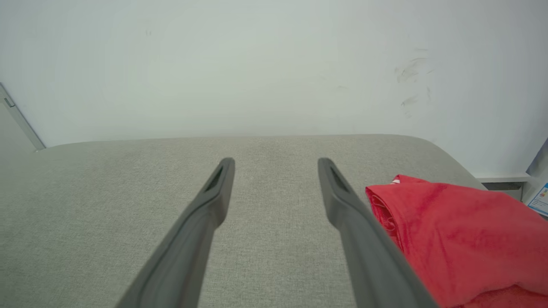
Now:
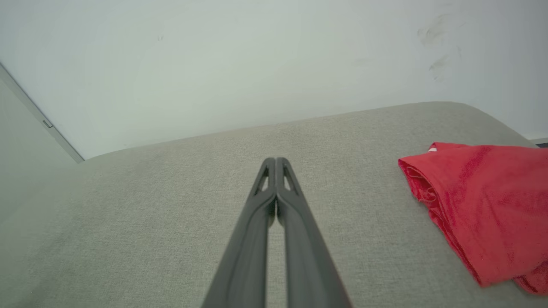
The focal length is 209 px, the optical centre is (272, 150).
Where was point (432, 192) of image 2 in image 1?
[392, 222]
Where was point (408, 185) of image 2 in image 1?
[372, 212]
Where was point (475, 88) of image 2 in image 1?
[439, 127]
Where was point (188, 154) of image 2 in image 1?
[163, 156]
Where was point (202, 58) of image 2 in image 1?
[190, 61]
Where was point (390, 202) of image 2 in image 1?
hidden
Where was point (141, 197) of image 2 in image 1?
[107, 197]
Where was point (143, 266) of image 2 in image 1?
[101, 272]
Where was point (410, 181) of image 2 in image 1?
[374, 209]
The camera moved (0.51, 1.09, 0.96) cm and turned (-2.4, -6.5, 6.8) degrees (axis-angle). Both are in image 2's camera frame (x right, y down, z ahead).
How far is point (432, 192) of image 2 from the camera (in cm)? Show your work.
Same point in image 1: (392, 222)
Lens distortion: small
With the camera's turn undone = (392, 222) rotated by (2.4, 6.5, -6.8) degrees = (432, 201)
Disparity in y = 201 - 192 = 9 px, too small to triangulate
Estimated depth ≈ 23.3 cm
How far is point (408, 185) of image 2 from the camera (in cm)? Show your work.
Same point in image 1: (372, 212)
Lens distortion: small
With the camera's turn undone = (372, 212) rotated by (2.4, 6.5, -6.8) degrees = (408, 192)
Disparity in y = 192 - 185 = 7 px, too small to triangulate
Estimated depth ≈ 26.9 cm
